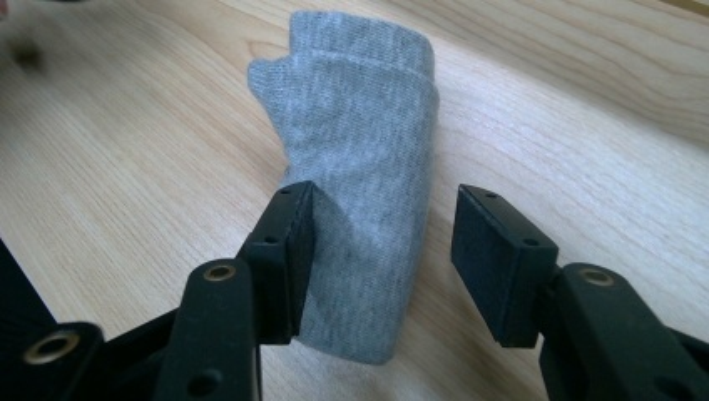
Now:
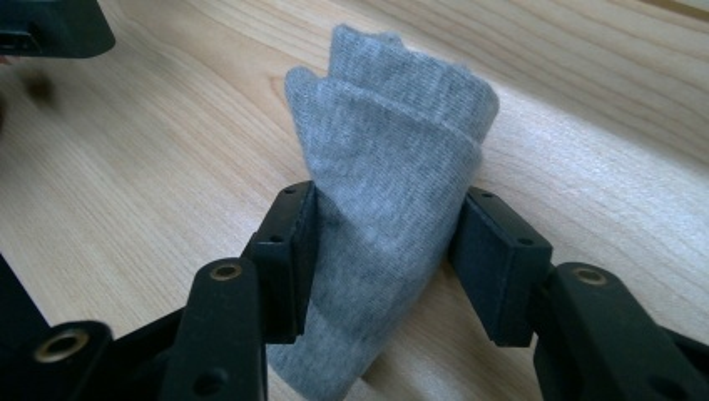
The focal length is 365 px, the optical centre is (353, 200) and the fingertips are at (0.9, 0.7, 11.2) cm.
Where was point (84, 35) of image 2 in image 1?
out of view
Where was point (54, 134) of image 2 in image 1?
[39, 95]
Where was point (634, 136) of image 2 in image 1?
[568, 86]
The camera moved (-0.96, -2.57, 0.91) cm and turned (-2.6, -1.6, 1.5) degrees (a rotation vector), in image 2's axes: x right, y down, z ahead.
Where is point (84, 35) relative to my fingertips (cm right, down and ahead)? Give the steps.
Match in image 1: out of view, so can't triangulate
Depth by eye: about 12.0 cm
Right of the camera: about -9.0 cm
Down from the camera: about -5.5 cm
From the fingertips = (right, down, depth) - fingertips = (-9.0, -5.5, 12.0) - (0.9, 0.7, 11.2) = (-9.9, -6.2, 0.8) cm
Between the fingers? no
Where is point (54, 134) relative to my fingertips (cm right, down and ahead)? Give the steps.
Match in image 1: (39, 95)
Lens distortion: small
Corrected for the turn = (39, 95) rotated by (2.6, 1.6, -1.5) degrees = (49, 88)
Parallax in y = 88 - 134 = -46 px
Pixels from centre = 88 - 200 = -112 px
Depth = (focal length * move down - pixels from centre * move ahead) / parallax = (365 * (-2.57) - (-112) * 0.91) / (-46) = (-938.05 - (-101.92)) / (-46) = -836.13 / (-46) = 18.2 cm
Right of the camera: about -15.1 cm
Down from the camera: about -3.3 cm
From the fingertips = (right, down, depth) - fingertips = (-15.1, -3.3, 18.2) - (0.9, 0.7, 11.2) = (-16.0, -4.0, 7.0) cm
Between the fingers? no
